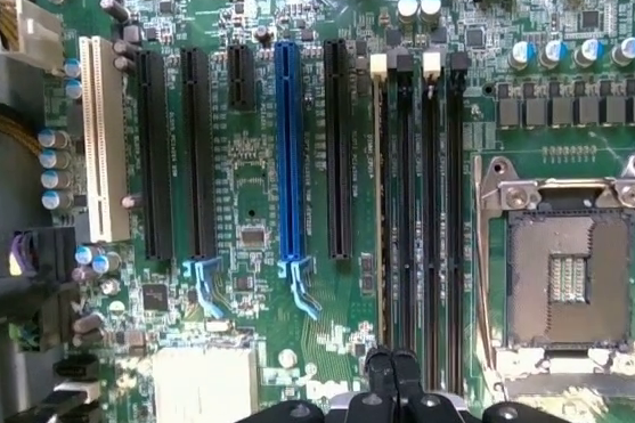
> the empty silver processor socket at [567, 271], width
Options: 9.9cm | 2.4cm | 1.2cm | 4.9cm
4.9cm
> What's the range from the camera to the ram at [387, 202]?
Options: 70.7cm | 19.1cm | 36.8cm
19.1cm
